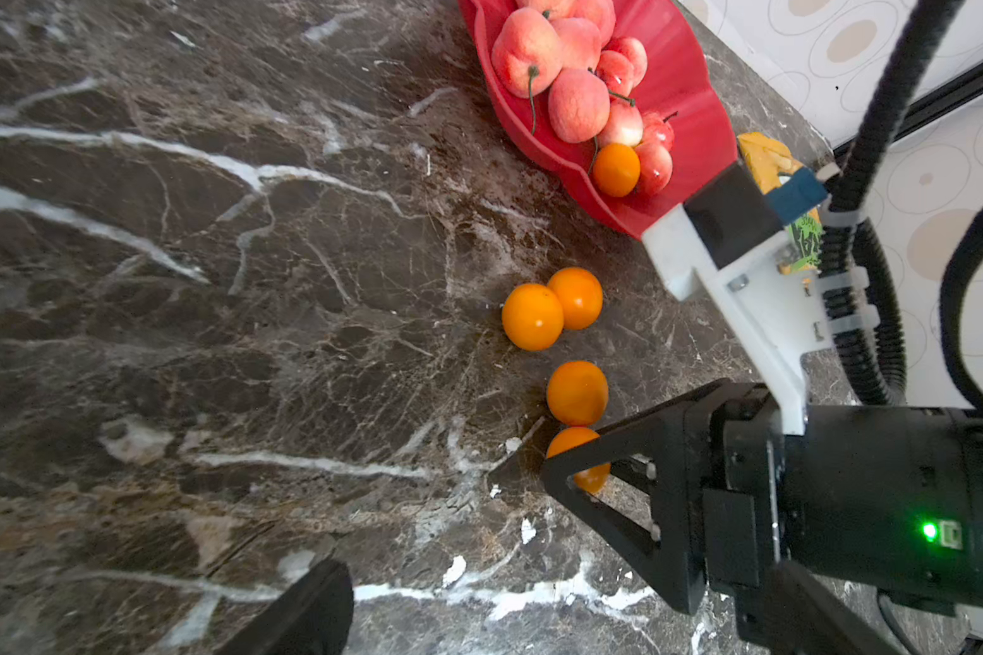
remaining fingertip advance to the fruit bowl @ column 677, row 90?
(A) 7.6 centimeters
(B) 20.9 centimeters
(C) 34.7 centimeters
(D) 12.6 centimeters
C

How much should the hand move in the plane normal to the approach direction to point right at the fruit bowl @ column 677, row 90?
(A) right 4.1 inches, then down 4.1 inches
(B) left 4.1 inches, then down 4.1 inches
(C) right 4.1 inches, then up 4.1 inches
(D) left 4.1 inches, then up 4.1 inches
C

